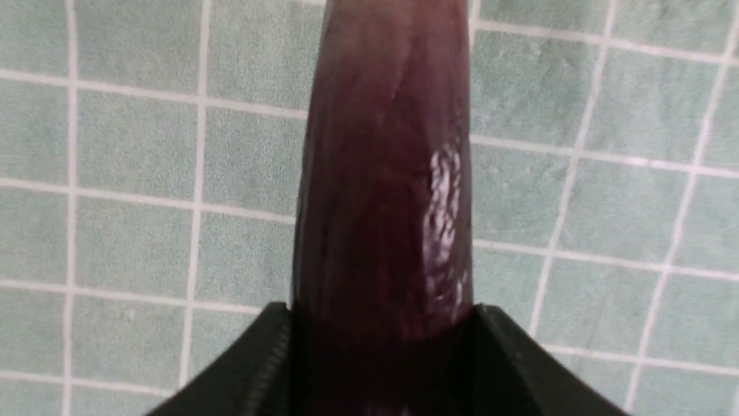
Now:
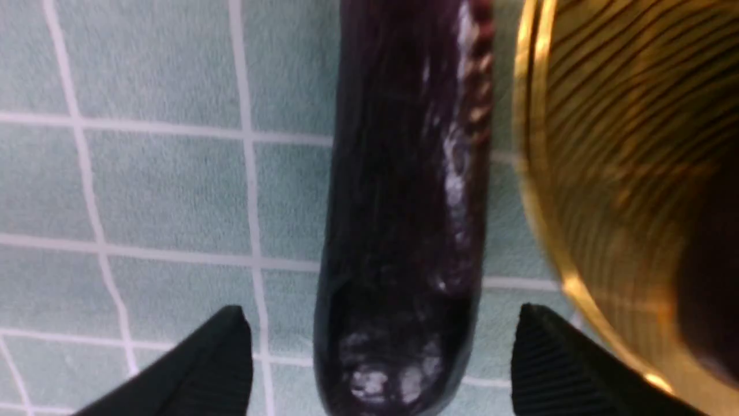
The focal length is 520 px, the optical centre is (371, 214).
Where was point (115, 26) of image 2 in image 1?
out of view
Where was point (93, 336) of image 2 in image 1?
out of view
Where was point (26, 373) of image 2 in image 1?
out of view
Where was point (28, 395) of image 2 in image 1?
out of view
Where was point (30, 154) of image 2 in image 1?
out of view
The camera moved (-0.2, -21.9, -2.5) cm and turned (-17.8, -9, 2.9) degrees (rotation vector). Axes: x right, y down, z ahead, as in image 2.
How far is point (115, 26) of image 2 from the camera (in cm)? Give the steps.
In image 1: out of view, so can't triangulate
Estimated depth ≈ 13.0 cm
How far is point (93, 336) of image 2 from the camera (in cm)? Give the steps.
In image 1: out of view, so can't triangulate
Estimated depth ≈ 17.9 cm
